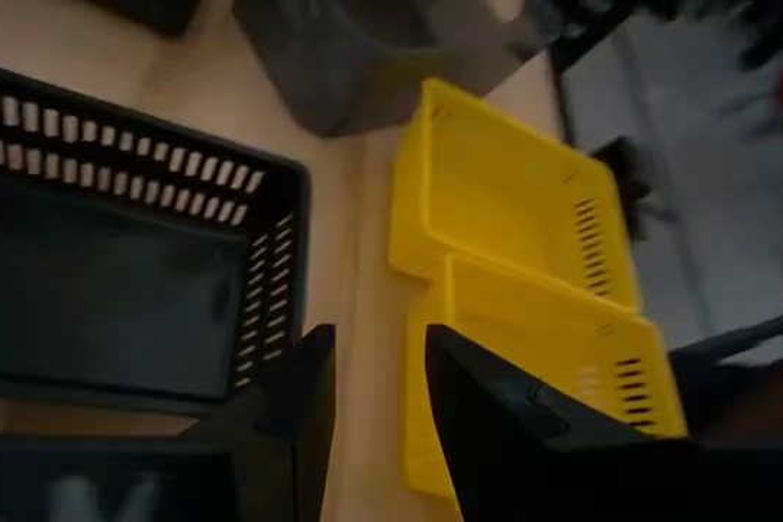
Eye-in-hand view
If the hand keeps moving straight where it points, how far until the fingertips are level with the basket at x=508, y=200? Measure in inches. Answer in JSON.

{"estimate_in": 10.0}

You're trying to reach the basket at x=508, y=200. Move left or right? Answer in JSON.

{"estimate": "right"}

